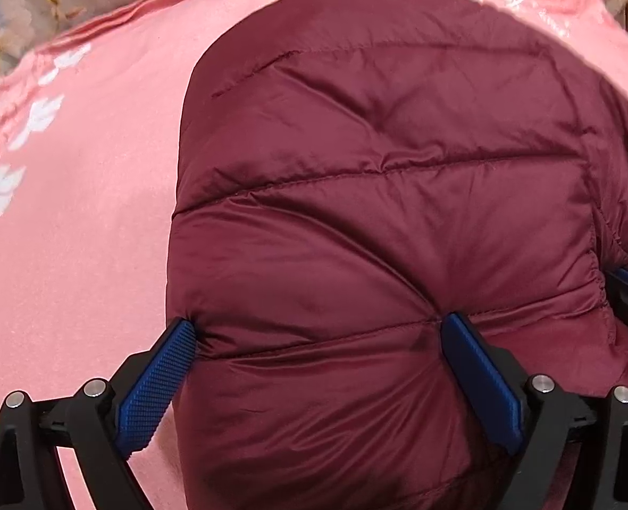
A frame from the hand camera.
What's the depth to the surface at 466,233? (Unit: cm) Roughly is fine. 11 cm
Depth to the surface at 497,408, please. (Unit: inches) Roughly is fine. 3 in
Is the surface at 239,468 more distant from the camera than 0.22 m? No
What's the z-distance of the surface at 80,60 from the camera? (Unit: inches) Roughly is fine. 14 in
